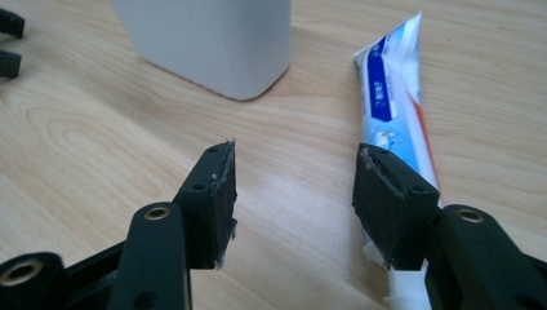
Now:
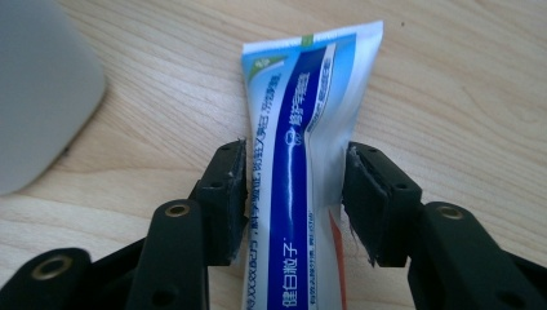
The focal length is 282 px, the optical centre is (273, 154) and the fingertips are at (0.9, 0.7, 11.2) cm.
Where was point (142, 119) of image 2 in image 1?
[306, 77]
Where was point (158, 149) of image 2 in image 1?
[315, 88]
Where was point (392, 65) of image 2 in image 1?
[444, 56]
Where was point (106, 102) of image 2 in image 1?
[288, 71]
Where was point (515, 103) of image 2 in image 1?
[537, 71]
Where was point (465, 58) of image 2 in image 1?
[495, 52]
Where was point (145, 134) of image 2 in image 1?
[308, 83]
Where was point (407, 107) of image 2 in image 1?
[457, 73]
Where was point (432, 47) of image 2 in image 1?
[470, 48]
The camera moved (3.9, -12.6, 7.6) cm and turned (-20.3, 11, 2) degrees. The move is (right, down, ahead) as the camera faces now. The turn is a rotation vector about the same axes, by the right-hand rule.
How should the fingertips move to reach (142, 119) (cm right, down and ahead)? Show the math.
In image 1: (306, 77)
Lens distortion: small
Corrected for the turn = (306, 77) rotated by (20.3, -11, -2) degrees = (247, -48)
Shift in y = -48 − 119 = -167 px
Pixels from centre = -48 − 154 = -202 px
Depth = (focal length × move down − pixels from centre × move ahead) / shift = (282 × (-12.6) − (-202) × 7.6) / (-167) = (-3553.2 − (-1535.2)) / (-167) = -2018 / (-167) = 12.1 cm
Right of the camera = (x − centre x) × depth / focal length = (142 − 273) × 12.1 / 282 = -5.6 cm
Down from the camera = (y − centre y) × depth / focal length = (119 − 154) × 12.1 / 282 = -1.5 cm
Offset = (right, down, depth) − fingertips = (-5.6, -1.5, 12.1) − (0.9, 0.7, 11.2) = (-6.5, -2.2, 0.9) cm
Would the fingertips close on that exact spot? no
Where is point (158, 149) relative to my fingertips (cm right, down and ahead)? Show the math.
In image 1: (315, 88)
Lens distortion: small
Corrected for the turn = (315, 88) rotated by (20.3, -11, -2) degrees = (258, -32)
Shift in y = -32 − 149 = -181 px
Pixels from centre = -32 − 154 = -186 px
Depth = (focal length × move down − pixels from centre × move ahead) / shift = (282 × (-12.6) − (-186) × 7.6) / (-181) = (-3553.2 − (-1413.6)) / (-181) = -2139.6 / (-181) = 11.8 cm
Right of the camera = (x − centre x) × depth / focal length = (158 − 273) × 11.8 / 282 = -4.8 cm
Down from the camera = (y − centre y) × depth / focal length = (149 − 154) × 11.8 / 282 = -0.2 cm
Offset = (right, down, depth) − fingertips = (-4.8, -0.2, 11.8) − (0.9, 0.7, 11.2) = (-5.7, -0.9, 0.6) cm
Would the fingertips close on that exact spot? no
